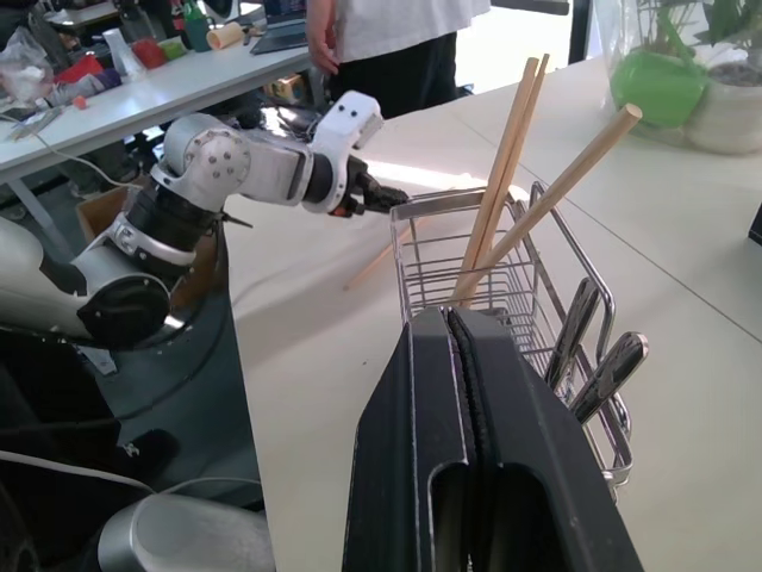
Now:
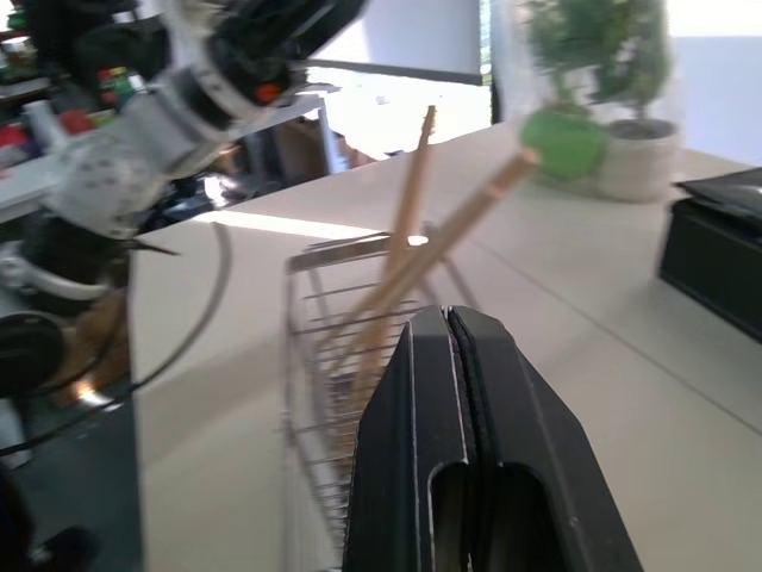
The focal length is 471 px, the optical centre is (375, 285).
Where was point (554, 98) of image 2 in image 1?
[655, 37]
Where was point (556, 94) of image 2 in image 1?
[658, 32]
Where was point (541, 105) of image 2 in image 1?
[640, 45]
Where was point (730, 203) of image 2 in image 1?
out of view
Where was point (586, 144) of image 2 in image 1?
[686, 91]
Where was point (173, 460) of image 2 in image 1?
[271, 382]
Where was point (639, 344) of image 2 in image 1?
[723, 306]
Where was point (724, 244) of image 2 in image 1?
out of view
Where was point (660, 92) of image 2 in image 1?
out of view
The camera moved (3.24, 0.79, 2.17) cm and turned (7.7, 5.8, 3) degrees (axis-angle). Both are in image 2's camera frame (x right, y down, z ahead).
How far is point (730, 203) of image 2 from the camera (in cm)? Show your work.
Match in image 1: out of view, so can't triangulate
Estimated depth ≈ 39.1 cm
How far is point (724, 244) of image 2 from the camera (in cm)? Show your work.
Match in image 1: out of view, so can't triangulate
Estimated depth ≈ 38.2 cm
